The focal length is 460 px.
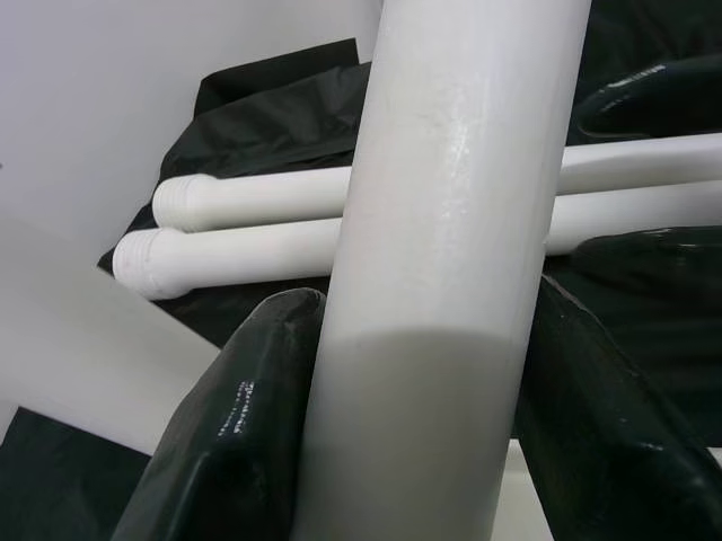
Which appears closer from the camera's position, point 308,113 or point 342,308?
point 342,308

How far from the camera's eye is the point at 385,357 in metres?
0.064

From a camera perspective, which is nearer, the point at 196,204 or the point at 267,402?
the point at 267,402

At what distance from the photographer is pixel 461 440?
65mm

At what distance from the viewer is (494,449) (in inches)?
2.73

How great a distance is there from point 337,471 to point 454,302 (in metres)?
0.029

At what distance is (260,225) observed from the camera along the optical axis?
29.6 cm

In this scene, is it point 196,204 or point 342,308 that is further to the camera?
point 196,204

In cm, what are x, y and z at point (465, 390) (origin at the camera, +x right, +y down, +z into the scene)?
(1.4, 1.7, 6.4)

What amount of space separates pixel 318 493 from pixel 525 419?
36mm

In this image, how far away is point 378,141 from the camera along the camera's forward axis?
72mm

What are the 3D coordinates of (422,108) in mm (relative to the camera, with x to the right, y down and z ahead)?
(9, -24, 69)

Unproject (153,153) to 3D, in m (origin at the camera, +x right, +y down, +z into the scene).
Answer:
(-0.212, -0.115, 0.462)

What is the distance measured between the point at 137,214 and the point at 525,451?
0.424 m

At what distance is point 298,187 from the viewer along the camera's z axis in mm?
285

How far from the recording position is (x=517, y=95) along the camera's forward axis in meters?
0.069

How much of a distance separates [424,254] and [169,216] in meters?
0.279

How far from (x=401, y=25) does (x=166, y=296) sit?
0.266 meters

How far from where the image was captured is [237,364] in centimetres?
6.5

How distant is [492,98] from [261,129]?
0.381 m

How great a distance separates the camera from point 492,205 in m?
0.066
